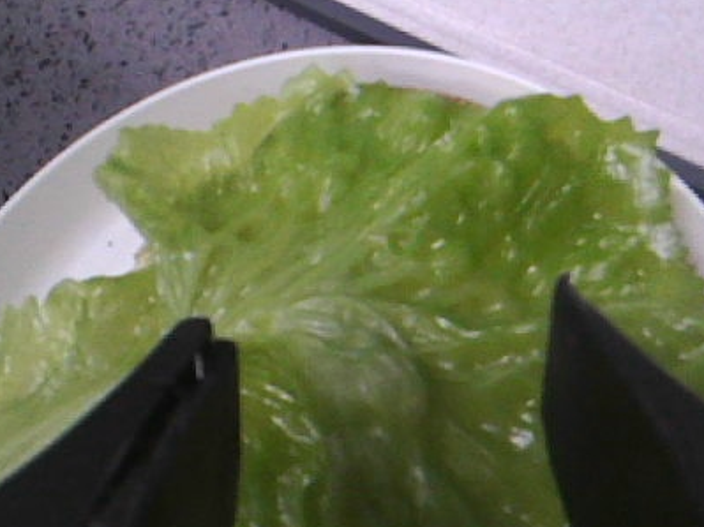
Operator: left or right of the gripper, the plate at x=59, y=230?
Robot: Pretty sure it's left.
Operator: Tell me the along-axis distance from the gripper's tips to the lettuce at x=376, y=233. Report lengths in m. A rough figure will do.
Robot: Around 0.05m to go.
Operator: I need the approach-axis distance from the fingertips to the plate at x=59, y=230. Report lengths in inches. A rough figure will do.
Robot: Approximately 4in.
